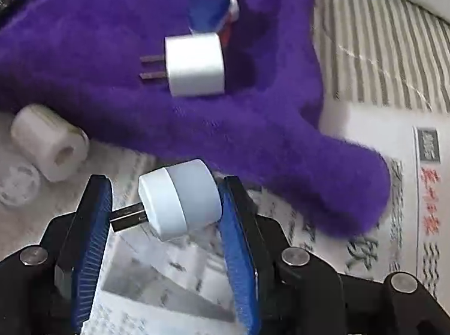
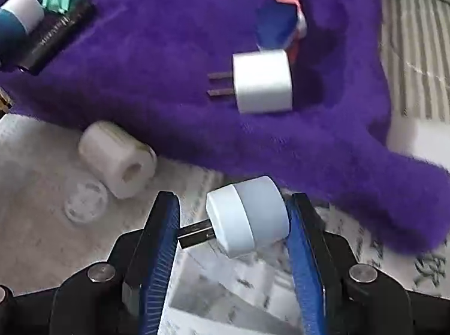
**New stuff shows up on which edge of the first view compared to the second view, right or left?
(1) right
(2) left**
(1) right

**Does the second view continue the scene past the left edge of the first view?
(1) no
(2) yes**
(2) yes

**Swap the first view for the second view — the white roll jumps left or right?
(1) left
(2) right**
(2) right

